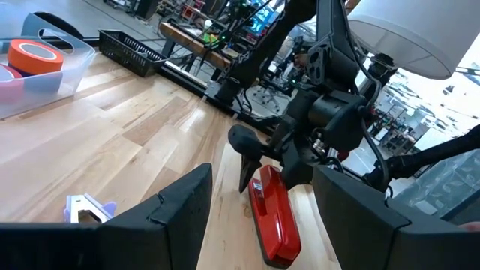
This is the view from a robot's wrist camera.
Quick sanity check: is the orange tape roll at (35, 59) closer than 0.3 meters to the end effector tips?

No

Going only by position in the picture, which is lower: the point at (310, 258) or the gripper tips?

The point at (310, 258)

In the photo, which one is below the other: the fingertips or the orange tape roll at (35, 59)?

The fingertips

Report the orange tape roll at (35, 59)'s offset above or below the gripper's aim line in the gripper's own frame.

Up 0.043 meters

